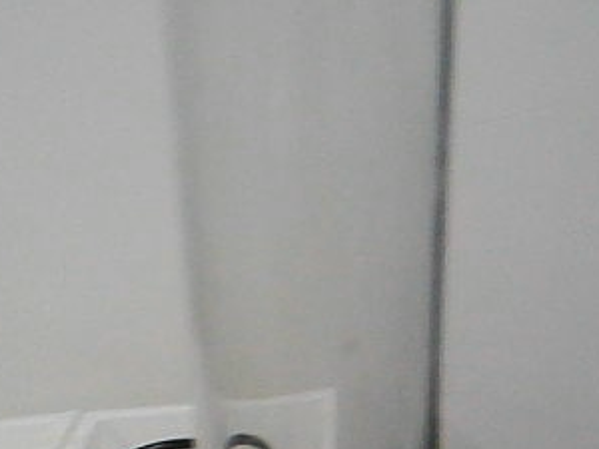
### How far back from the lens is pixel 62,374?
64.4cm.

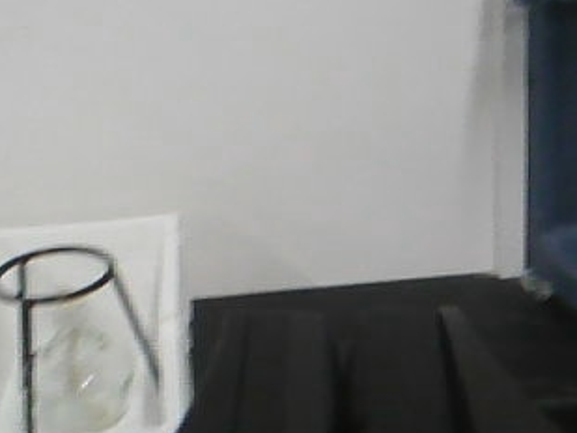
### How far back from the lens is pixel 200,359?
78.2cm.

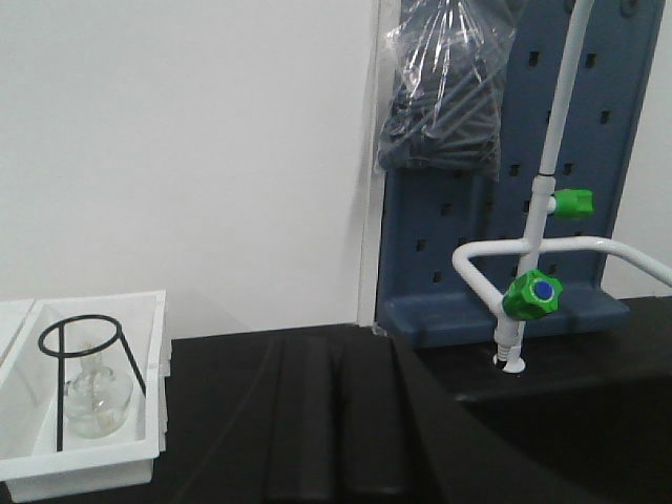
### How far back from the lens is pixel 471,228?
81.6cm.

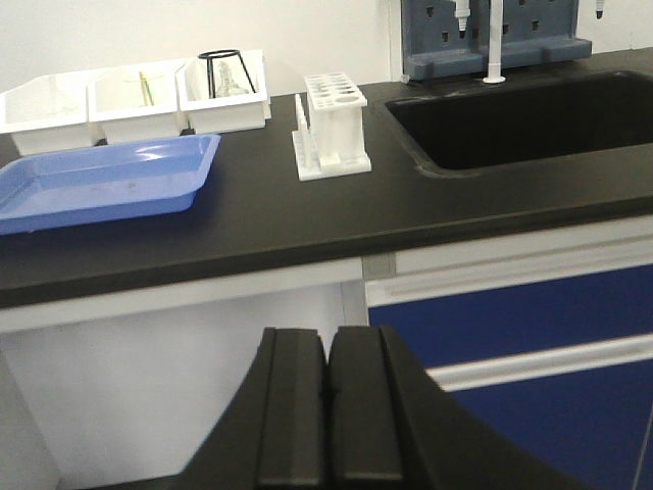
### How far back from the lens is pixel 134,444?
112.1cm.

